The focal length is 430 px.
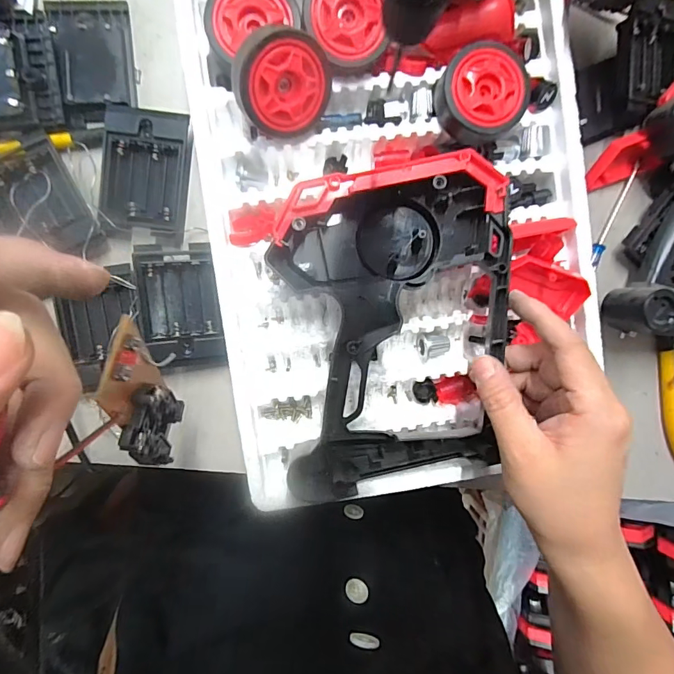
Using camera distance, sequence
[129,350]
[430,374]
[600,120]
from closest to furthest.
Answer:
[129,350] → [430,374] → [600,120]

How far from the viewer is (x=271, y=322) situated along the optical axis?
30.8 cm

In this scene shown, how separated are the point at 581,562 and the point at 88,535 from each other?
22.31 inches

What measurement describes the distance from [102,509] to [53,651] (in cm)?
15.5

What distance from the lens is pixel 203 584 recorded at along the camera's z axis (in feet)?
1.080

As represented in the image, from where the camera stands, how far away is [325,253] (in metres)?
0.279

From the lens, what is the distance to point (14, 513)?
0.397 feet

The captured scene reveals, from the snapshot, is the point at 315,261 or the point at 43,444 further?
the point at 315,261

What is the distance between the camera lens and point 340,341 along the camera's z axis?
0.843 ft

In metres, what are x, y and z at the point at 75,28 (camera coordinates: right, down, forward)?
(-0.172, -0.203, 0.285)

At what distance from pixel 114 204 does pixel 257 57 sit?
136 mm

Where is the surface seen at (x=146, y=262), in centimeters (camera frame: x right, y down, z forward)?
(-12.6, -4.9, 28.5)

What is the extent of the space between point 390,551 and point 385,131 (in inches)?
12.91

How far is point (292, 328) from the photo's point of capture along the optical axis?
30.8 centimetres

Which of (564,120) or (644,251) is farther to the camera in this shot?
(644,251)

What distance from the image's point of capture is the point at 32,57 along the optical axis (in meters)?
0.276

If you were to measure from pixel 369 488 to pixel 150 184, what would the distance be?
0.841ft

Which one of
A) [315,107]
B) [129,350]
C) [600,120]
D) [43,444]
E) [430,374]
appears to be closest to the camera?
[43,444]

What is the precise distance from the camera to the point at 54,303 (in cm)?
29.0

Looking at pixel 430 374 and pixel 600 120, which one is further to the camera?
pixel 600 120

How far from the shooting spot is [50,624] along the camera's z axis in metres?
0.499

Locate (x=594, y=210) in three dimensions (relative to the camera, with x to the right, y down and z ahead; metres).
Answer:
(0.202, -0.099, 0.340)

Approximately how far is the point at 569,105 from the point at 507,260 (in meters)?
0.128
